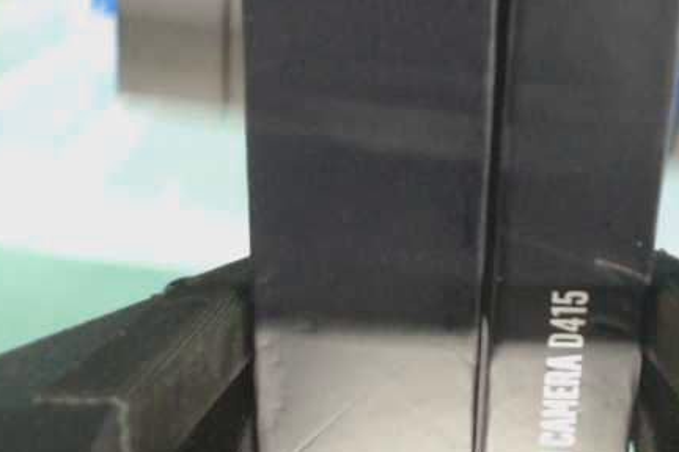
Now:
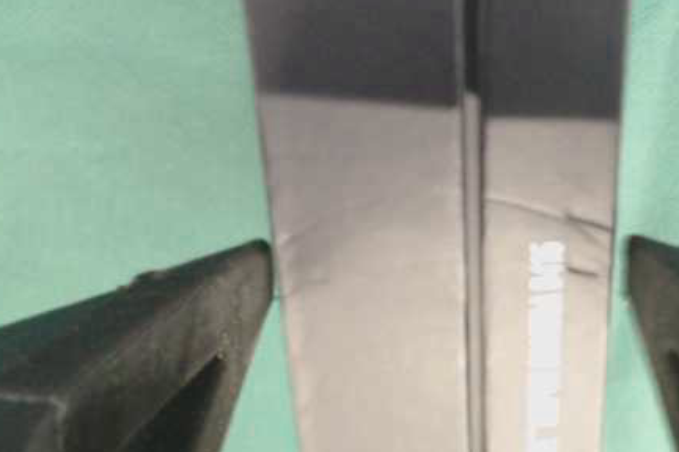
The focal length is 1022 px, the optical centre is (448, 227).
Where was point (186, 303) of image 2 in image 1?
on the gripper
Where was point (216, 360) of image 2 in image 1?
on the gripper
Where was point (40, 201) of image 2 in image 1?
hidden
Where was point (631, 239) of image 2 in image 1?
on the gripper
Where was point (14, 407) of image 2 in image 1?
on the gripper
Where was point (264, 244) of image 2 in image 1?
on the gripper
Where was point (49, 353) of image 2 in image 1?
on the gripper
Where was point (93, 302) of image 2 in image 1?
on the gripper
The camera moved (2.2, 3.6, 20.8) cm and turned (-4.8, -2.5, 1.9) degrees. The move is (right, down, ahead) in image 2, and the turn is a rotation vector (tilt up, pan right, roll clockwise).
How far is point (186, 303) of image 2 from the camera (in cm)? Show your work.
In image 1: it moves with the camera, so can't triangulate
Depth by eye ≈ 11.8 cm
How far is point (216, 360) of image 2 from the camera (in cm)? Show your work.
In image 1: it moves with the camera, so can't triangulate
Depth by eye ≈ 13.3 cm
